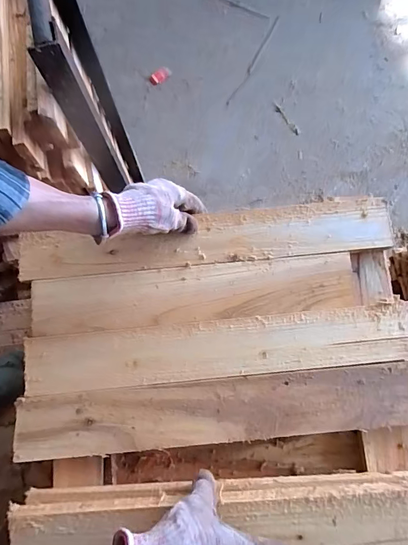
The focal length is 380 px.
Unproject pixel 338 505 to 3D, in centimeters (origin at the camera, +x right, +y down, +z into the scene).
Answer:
(14.5, 25.1, 41.4)

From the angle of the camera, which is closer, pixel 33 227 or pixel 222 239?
pixel 33 227

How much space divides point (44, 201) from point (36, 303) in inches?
6.84

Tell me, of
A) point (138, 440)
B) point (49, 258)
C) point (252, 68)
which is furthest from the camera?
point (252, 68)

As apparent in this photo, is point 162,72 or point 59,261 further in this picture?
point 162,72

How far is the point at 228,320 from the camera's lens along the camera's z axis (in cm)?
49.2

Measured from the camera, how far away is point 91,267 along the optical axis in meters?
0.51

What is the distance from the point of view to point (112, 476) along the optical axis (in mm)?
475

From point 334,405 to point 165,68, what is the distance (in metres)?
2.22

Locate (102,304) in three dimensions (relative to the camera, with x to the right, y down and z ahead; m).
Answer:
(-0.131, 0.042, 0.498)

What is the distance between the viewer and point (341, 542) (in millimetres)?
414

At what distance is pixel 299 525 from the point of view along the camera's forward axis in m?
0.41

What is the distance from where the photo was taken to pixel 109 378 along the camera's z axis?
0.47m

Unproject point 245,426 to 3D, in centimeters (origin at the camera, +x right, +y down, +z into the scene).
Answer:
(5.0, 18.5, 46.1)

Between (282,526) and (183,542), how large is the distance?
0.403ft

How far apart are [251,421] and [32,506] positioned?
26.3 cm

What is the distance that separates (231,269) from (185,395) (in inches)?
6.71

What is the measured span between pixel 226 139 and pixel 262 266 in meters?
1.88

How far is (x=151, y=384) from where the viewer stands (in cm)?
47.3

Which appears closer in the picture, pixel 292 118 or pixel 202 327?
pixel 202 327

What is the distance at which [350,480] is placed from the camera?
0.44 metres

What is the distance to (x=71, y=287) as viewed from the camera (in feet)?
1.66

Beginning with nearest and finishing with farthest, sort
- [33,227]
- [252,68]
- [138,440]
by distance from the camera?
[33,227] → [138,440] → [252,68]
